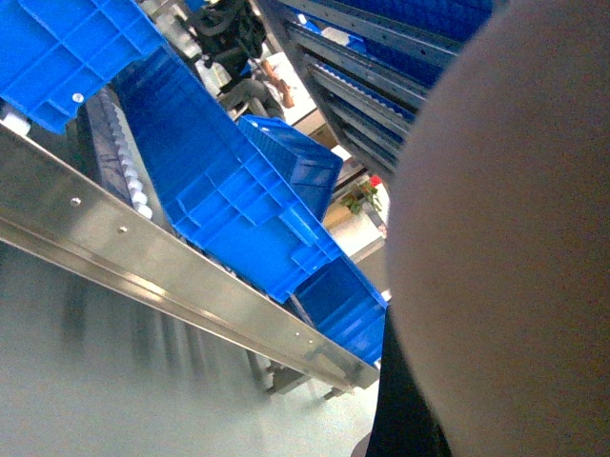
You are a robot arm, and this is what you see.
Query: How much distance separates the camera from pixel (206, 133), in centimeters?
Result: 62.5
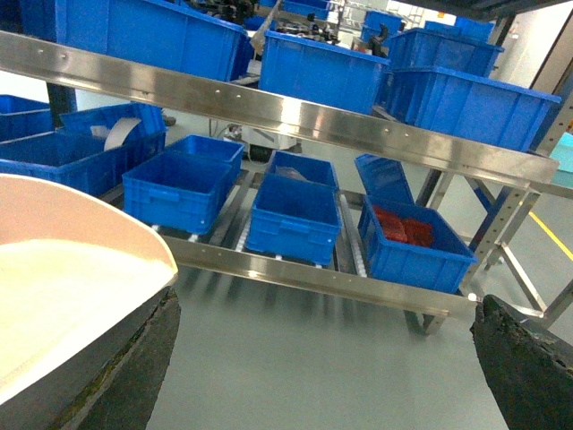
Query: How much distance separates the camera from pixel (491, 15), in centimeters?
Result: 147.0
